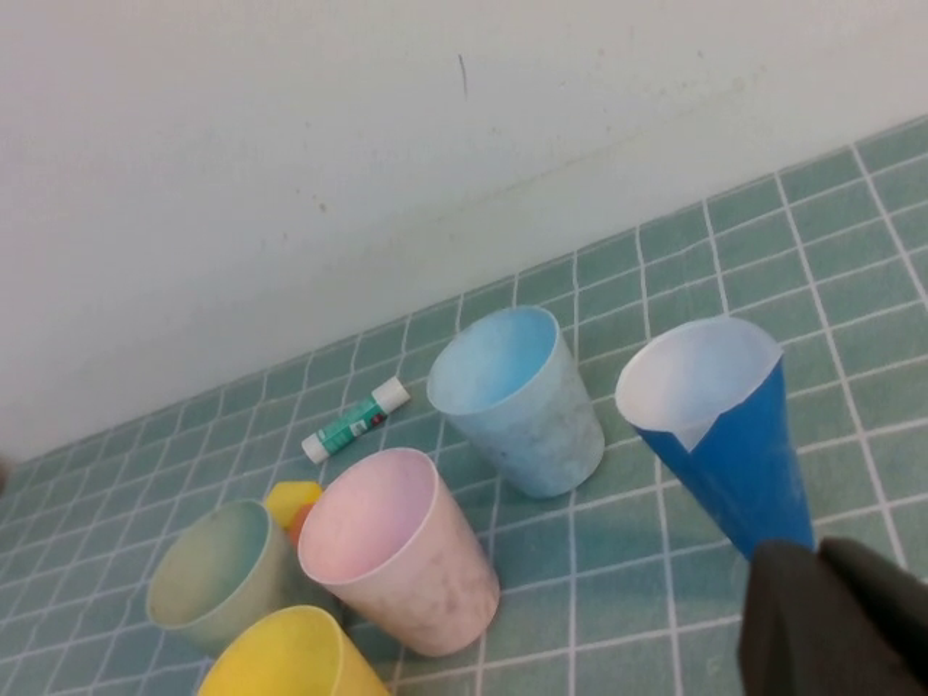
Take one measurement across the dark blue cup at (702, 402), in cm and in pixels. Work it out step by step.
Real size ≈ 8.9 cm
Endpoints: (689, 322), (725, 534)
Apparent size = √((725 - 689)² + (534 - 322)²) = 215 px
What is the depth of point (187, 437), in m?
0.777
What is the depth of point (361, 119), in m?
0.615
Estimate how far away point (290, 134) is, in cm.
62.9
